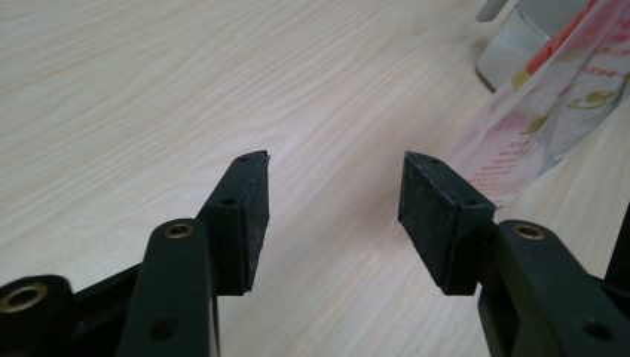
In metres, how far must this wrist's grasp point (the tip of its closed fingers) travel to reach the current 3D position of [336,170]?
0.128

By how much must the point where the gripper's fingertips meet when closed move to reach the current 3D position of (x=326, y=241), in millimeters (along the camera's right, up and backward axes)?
(-2, -34, -97)

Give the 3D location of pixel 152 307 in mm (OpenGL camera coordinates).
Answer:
(-27, -21, -52)

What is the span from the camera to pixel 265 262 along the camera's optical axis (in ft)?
0.650

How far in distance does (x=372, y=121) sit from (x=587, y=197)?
7.32 inches

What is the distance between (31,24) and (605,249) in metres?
0.494

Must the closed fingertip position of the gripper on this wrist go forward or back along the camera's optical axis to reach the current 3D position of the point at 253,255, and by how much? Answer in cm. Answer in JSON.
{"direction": "back", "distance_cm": 2.7}

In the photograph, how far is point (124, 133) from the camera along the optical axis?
0.231 metres

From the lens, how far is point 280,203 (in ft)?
0.723

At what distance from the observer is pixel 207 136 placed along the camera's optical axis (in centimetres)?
24.0

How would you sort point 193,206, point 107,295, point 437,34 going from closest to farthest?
point 107,295
point 193,206
point 437,34

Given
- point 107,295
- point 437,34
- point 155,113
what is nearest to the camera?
point 107,295

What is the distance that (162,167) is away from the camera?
222 mm

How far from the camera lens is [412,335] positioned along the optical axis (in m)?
0.188

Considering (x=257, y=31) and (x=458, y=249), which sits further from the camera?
(x=257, y=31)

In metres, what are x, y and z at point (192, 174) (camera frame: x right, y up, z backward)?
(-0.084, 0.003, -0.222)

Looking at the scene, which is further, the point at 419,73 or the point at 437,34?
the point at 437,34

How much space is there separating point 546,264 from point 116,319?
0.280 feet

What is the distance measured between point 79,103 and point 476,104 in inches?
13.12

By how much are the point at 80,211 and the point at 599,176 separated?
0.398 meters

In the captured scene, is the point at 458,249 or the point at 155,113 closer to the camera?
the point at 458,249

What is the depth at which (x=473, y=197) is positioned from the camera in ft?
0.268

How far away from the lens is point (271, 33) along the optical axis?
31.2 cm

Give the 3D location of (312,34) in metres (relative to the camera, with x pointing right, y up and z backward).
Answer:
(-0.002, 0.143, -0.321)

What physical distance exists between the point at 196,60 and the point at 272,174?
0.133 meters

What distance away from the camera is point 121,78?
0.257 m

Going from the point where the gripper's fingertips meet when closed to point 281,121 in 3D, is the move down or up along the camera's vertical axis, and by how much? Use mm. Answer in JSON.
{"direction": "up", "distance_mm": 53}
